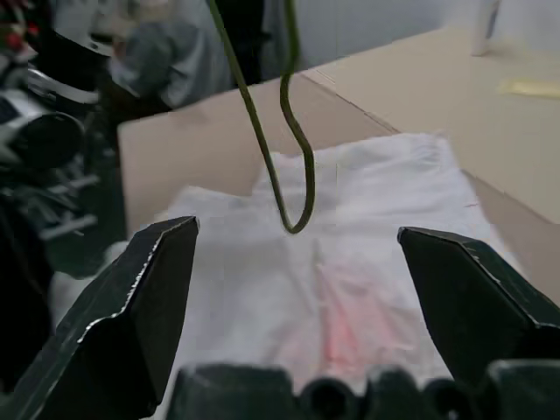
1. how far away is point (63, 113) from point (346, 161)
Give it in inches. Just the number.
11.9
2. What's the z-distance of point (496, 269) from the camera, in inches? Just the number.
2.6
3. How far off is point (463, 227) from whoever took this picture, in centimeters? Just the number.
31.1
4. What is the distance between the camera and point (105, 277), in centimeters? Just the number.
6.3
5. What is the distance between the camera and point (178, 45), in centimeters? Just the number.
98.3
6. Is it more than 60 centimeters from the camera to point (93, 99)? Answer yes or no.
no
